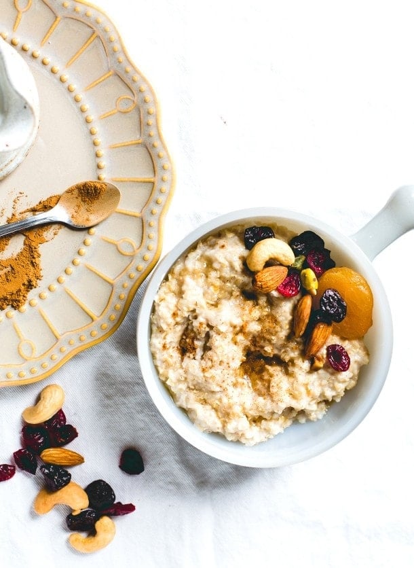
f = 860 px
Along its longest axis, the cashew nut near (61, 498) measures three centimetres.
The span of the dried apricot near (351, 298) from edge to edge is four centimetres.
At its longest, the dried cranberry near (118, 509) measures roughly two centimetres.
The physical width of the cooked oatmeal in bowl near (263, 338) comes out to thirteen centimetres.
